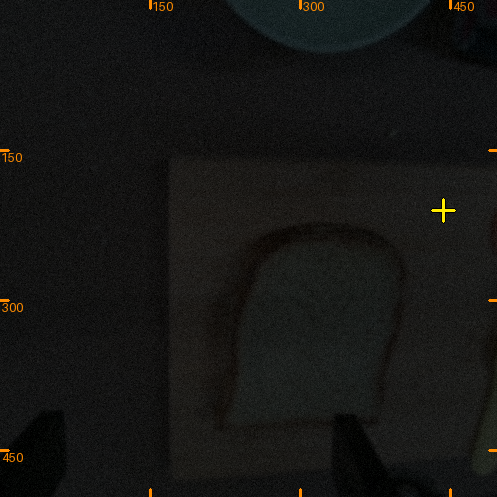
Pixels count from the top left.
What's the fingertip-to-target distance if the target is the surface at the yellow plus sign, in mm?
203 millimeters
